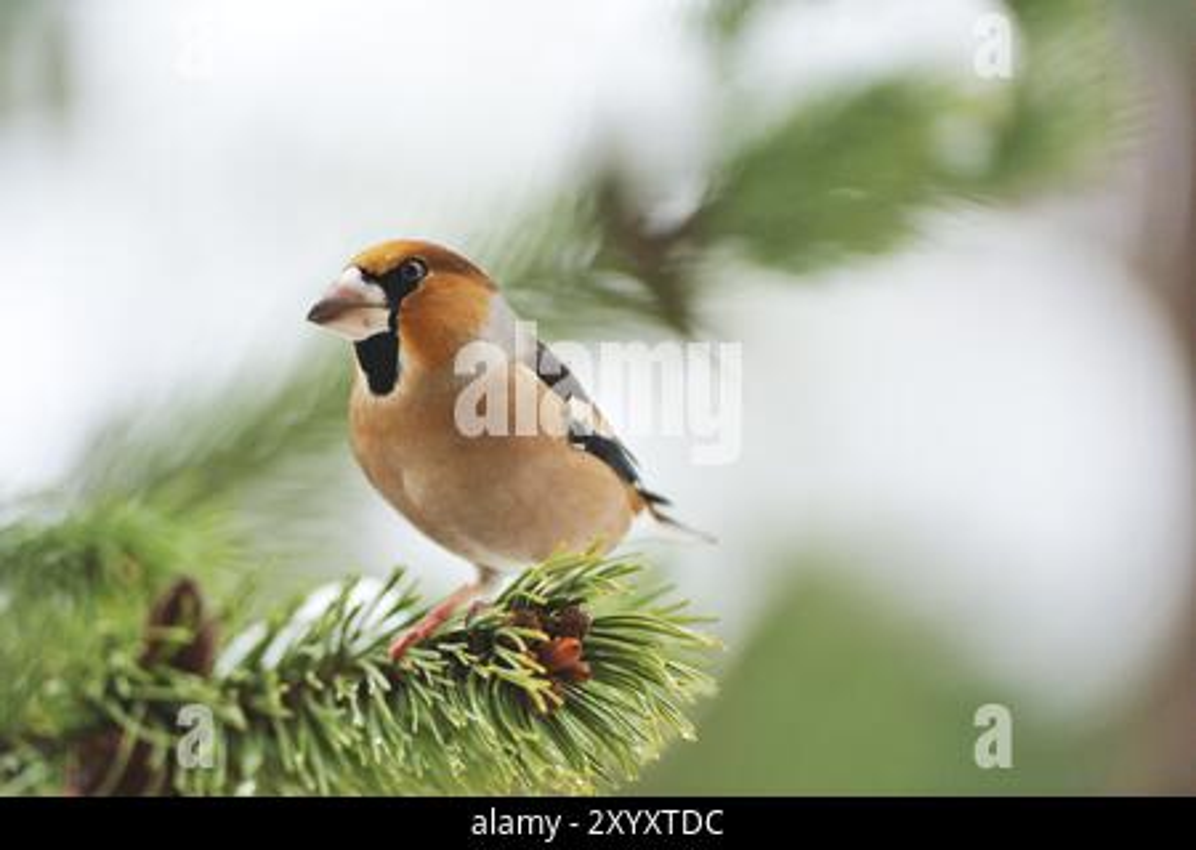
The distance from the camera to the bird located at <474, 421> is 52.8 centimetres.
